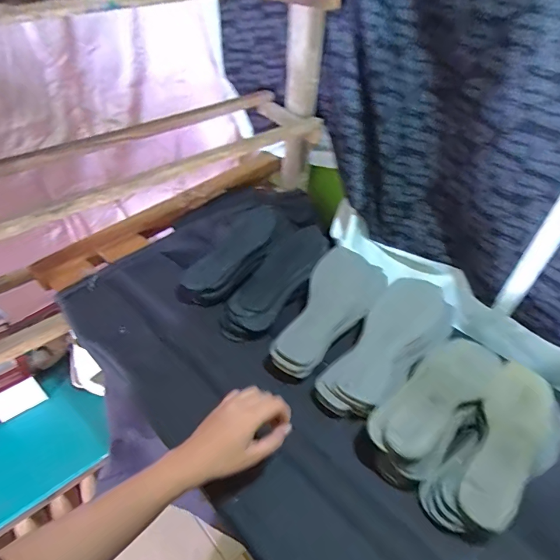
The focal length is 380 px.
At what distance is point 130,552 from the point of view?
105.6cm

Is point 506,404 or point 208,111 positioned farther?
point 208,111

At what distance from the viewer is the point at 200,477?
0.39 metres

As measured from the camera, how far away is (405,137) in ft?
2.51

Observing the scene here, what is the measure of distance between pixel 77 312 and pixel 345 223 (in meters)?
0.57

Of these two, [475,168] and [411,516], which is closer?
[411,516]

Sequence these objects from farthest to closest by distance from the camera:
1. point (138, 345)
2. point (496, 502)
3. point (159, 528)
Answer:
point (159, 528)
point (138, 345)
point (496, 502)

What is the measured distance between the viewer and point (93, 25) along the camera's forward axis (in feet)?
2.99

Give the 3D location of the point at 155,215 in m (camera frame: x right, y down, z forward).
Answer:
(-0.278, -0.142, 0.852)

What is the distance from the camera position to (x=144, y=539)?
1.08 m

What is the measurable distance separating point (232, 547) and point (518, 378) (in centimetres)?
100.4

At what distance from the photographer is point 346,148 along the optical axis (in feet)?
2.51

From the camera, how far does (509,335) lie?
0.78 meters

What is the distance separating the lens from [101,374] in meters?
0.79

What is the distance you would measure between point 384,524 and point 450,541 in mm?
82

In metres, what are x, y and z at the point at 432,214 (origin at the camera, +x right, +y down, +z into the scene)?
(0.329, -0.140, 0.837)

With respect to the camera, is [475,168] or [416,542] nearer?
[416,542]

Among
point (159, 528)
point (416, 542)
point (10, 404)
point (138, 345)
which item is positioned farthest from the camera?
point (159, 528)

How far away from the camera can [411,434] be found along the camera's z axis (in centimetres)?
45.7

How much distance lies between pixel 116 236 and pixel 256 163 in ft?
1.33

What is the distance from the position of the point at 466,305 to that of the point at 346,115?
19.11 inches

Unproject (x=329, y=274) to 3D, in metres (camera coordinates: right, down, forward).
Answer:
(0.086, -0.009, 0.670)

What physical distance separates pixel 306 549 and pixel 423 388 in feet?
0.93
